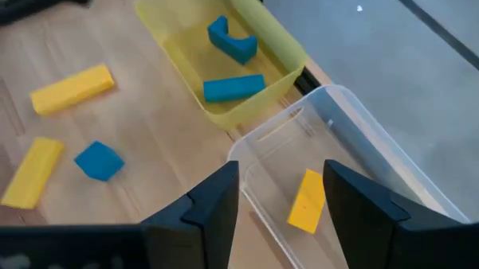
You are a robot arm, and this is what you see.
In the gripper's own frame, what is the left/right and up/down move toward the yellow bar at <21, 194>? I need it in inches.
10 inches left and 4 inches down
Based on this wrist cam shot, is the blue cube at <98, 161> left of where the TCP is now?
yep
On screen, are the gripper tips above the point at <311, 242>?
yep
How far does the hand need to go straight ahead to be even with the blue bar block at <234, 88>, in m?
approx. 0.22 metres
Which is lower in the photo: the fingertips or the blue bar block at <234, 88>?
the fingertips
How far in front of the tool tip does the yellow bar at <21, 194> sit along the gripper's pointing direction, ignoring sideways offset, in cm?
approx. 13 centimetres
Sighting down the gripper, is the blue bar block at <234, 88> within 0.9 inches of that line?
nope
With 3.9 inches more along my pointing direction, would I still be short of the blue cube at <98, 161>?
yep
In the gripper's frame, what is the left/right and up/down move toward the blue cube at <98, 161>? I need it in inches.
7 inches left and 3 inches down
